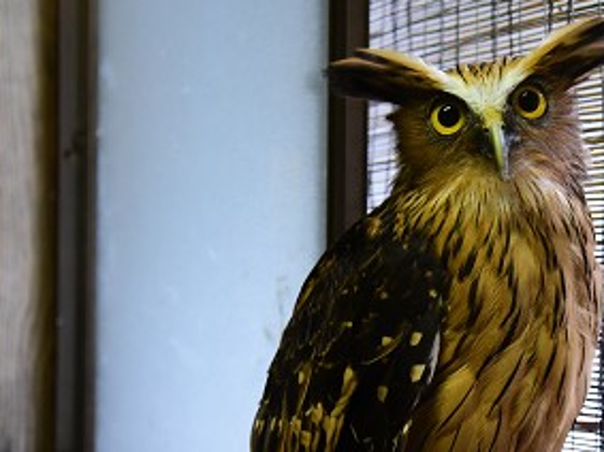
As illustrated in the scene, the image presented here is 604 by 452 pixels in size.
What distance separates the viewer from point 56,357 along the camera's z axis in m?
2.07

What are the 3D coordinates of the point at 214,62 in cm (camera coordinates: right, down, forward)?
(-12, -22, 177)

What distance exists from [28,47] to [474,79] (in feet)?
3.86

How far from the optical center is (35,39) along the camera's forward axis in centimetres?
207

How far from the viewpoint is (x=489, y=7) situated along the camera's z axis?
48.1 inches

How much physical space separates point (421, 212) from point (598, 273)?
157 mm

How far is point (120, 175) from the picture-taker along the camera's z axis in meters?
2.00

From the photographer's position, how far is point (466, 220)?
1.02m

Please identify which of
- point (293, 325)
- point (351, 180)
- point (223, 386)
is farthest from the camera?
point (223, 386)

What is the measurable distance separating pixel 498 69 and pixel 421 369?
25cm

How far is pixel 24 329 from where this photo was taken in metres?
2.04

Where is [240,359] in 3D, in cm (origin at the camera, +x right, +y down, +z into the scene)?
(-8, 18, 169)

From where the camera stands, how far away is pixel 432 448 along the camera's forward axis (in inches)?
40.3

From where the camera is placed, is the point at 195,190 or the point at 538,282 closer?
the point at 538,282

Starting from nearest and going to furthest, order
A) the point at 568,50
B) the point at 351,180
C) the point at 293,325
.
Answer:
the point at 568,50 → the point at 293,325 → the point at 351,180

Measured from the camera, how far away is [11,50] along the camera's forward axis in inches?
80.3

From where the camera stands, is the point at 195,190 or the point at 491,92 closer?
the point at 491,92

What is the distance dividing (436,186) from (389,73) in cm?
11

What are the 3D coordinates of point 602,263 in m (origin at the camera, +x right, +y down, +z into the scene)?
(0.26, 0.03, 1.06)

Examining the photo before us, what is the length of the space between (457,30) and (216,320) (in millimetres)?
643

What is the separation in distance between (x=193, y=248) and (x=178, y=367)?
0.18 m

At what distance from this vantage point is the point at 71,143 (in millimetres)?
2076
